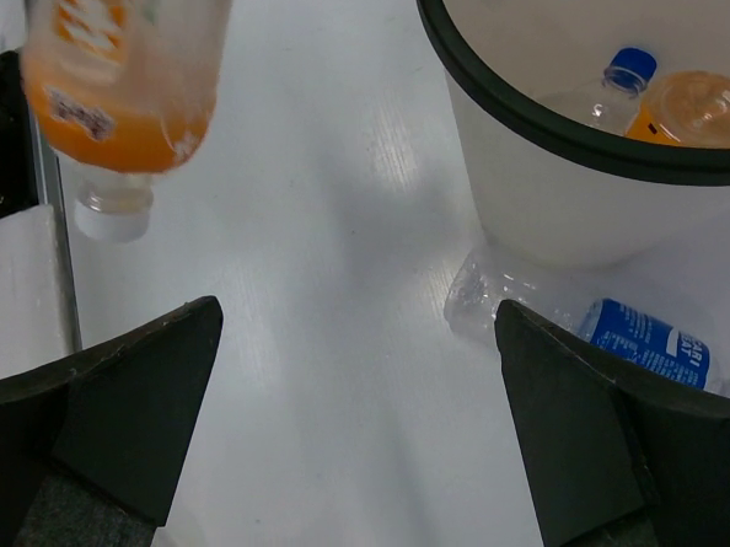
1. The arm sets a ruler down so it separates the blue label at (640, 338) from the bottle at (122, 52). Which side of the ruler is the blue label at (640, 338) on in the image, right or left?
right
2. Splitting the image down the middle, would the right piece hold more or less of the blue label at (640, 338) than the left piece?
more
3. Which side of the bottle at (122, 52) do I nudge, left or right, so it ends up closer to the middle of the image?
left
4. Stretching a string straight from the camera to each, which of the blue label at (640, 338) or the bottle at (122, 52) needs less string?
the bottle
